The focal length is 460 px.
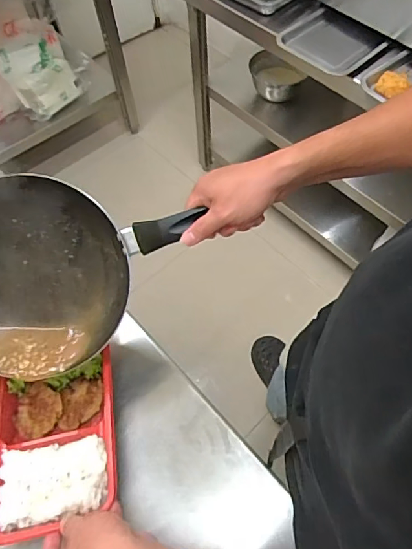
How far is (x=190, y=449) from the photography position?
1.980 ft

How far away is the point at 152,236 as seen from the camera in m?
0.528

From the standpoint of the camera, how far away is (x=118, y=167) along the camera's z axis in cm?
199.4

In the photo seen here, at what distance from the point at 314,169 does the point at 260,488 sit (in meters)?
0.390

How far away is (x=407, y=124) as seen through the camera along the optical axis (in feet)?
1.354

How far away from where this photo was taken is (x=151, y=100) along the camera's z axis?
6.520 feet

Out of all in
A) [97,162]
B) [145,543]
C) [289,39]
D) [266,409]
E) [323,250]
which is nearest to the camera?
[145,543]

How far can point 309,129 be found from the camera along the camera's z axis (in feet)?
4.803

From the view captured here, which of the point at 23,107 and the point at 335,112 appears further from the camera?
the point at 23,107

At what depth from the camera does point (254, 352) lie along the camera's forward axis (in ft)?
4.496

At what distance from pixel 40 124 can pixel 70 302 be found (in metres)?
1.275

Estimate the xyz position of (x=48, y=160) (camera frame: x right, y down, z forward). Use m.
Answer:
(-0.595, -0.439, 1.788)

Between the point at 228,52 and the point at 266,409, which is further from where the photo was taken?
the point at 228,52

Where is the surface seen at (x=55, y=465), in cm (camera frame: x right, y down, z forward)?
(-16.5, 20.9, 56.1)

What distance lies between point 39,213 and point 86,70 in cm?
139.8

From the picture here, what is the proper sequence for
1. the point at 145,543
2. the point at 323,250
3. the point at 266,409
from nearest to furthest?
the point at 145,543 → the point at 266,409 → the point at 323,250

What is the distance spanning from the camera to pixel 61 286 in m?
0.577

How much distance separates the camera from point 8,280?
1.875 ft

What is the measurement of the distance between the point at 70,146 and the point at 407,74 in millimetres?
1320

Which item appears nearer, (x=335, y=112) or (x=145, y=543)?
(x=145, y=543)

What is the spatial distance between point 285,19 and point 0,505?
111.9 cm

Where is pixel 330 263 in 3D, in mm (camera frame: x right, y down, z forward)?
(420, -38, 1519)

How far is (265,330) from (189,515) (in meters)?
0.923
